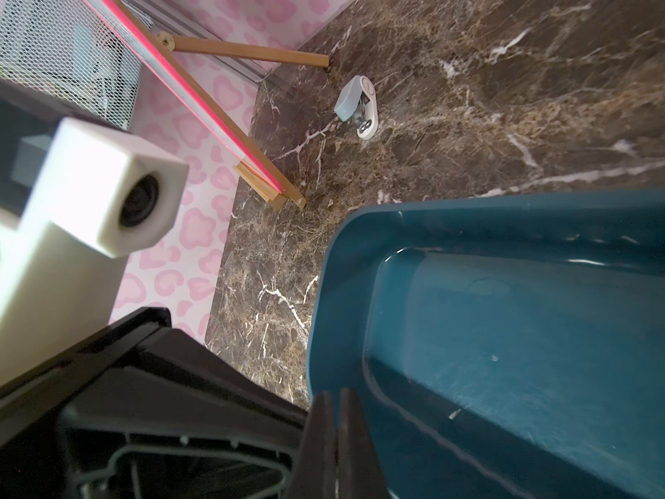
<question>Of the two, the small white-and-grey gadget at (357, 105) and the spot at (624, 138), which one is farther back?</question>
<answer>The small white-and-grey gadget at (357, 105), I'd say.</answer>
<question>I'd like the distance from the camera to the spot at (506, 329).</question>
<answer>The depth is 7.4 inches.</answer>
<question>distance from the spot at (624, 138) to the spot at (590, 162)?</question>
<answer>It's about 0.7 inches.</answer>
<question>Estimate how far from the lens the spot at (315, 62) is.</question>
<answer>Approximately 16.6 inches.</answer>
<question>the spot at (633, 62) further than 5 inches from cam</question>
<answer>yes</answer>
<question>Please report the distance between the lens and the spot at (590, 162).</question>
<answer>Roughly 6.9 inches.</answer>
